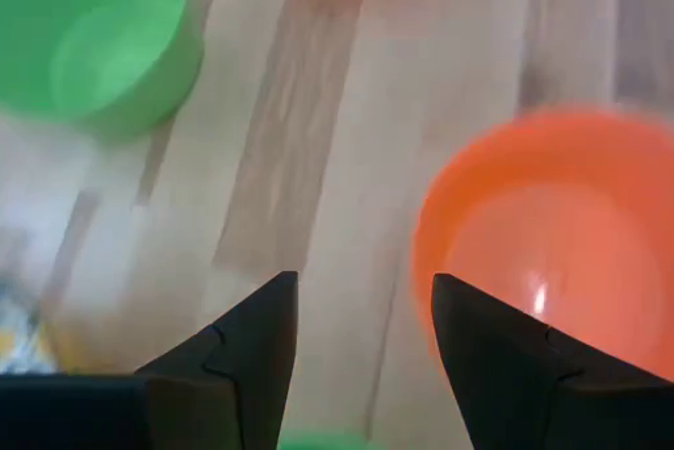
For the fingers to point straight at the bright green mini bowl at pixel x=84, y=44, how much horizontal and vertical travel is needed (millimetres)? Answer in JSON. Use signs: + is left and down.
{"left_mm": 159, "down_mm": -64}
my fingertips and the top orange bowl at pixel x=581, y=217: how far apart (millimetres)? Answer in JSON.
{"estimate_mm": 127}
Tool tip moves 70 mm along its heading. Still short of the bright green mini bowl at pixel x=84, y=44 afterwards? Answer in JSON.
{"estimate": true}
